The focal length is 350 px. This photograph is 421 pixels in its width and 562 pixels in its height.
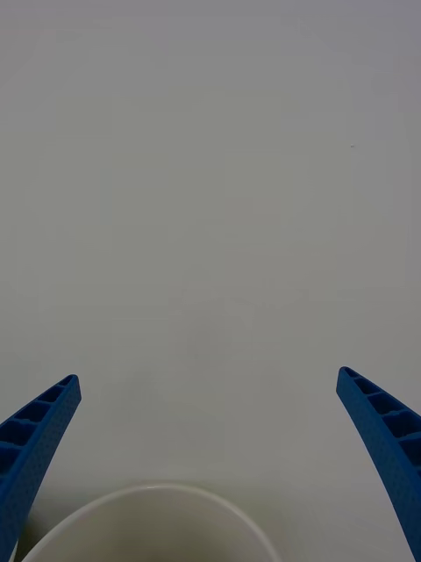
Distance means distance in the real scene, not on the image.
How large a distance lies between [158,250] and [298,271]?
4.96 inches

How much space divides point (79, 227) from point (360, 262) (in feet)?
0.83

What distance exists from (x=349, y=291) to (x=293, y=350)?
7.4cm

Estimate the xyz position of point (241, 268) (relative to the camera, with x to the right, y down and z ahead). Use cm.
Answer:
(3.0, -1.3, 30.4)

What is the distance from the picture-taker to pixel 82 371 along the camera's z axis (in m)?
0.32

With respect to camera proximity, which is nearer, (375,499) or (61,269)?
(61,269)

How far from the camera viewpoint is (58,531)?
287 mm

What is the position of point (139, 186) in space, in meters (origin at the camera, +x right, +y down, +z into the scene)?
(-0.060, -0.086, 0.307)

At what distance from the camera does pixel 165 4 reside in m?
0.30

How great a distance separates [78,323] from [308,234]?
0.729ft

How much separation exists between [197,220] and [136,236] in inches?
2.20

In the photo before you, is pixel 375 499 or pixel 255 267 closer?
pixel 255 267

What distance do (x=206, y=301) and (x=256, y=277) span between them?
1.92 inches

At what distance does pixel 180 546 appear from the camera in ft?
1.09

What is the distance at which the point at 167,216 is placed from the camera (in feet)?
1.00

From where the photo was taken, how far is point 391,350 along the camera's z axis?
1.017 feet

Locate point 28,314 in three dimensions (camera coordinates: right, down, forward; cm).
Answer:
(-16.3, 2.9, 31.3)

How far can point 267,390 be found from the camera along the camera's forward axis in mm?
320

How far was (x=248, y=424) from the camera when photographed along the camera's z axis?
32.8 cm

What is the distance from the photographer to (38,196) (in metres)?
0.31
